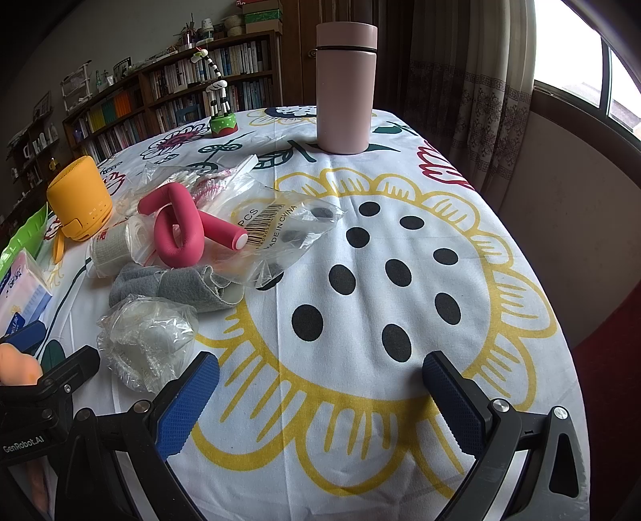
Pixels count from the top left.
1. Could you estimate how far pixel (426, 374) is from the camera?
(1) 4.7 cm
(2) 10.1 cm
2
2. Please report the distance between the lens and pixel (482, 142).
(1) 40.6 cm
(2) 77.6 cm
2
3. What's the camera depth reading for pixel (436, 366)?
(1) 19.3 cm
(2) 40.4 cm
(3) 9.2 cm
3
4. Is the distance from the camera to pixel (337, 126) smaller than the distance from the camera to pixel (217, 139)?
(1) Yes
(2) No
1
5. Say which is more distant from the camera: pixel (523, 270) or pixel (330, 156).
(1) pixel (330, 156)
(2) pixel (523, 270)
1
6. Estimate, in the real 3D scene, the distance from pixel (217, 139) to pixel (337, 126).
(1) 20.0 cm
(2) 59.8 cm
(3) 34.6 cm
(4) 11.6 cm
1
